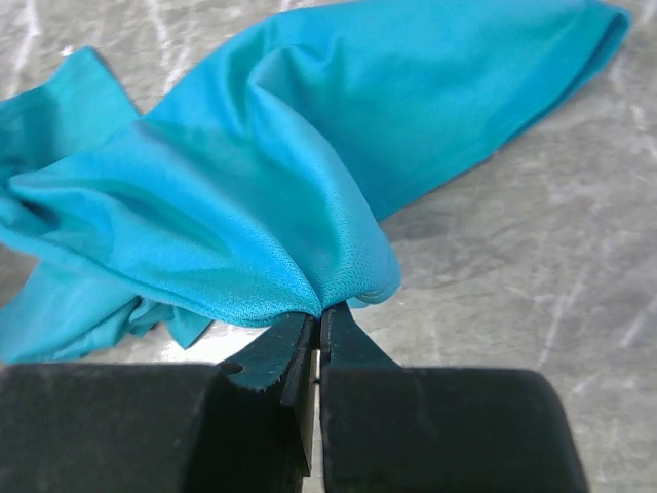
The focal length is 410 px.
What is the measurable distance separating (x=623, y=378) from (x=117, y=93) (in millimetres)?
440

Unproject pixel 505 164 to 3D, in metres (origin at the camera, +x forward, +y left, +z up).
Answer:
(0.279, -0.117, 0.055)

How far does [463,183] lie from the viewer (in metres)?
0.28

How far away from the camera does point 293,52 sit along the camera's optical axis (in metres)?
0.27

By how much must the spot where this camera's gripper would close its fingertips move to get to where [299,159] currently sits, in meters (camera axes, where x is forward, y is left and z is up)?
(0.049, 0.013, 0.060)

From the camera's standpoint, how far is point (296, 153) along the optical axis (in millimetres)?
202

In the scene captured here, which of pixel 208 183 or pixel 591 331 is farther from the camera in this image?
pixel 591 331

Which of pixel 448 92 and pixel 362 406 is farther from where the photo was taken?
pixel 448 92

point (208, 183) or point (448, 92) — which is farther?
point (448, 92)

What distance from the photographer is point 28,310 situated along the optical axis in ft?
1.09

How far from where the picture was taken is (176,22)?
1.067ft

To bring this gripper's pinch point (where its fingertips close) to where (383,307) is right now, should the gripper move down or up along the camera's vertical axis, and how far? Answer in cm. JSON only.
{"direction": "down", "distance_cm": 2.8}

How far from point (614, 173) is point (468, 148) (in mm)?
97

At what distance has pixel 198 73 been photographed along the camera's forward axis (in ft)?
0.96

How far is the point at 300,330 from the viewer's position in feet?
0.32

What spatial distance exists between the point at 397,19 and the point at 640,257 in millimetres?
227

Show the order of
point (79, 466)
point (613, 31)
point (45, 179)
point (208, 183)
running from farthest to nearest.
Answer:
point (45, 179), point (613, 31), point (208, 183), point (79, 466)

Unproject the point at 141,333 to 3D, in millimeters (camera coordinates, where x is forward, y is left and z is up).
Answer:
(338, 165, -75)

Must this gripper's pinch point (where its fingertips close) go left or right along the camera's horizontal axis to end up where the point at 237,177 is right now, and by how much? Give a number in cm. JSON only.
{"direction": "left", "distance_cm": 5.3}

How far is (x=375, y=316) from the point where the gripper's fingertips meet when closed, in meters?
0.16

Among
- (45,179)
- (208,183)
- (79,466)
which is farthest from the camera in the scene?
(45,179)

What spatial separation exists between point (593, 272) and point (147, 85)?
0.37 metres

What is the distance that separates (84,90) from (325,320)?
35.0 cm

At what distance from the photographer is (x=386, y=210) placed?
0.29 metres

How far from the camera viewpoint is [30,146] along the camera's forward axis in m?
0.34

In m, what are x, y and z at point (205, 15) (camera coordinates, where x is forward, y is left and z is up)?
(0.320, 0.104, 0.183)

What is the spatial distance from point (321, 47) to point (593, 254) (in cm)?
23.2
